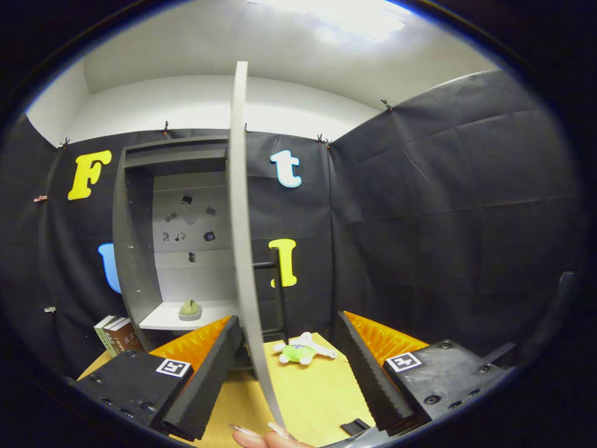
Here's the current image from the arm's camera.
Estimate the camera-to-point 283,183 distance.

111.2 cm

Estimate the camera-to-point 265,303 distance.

98.2 cm

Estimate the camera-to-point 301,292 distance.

108.4 cm

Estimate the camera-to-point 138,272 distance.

50.7 cm

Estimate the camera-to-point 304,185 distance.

118.2 cm

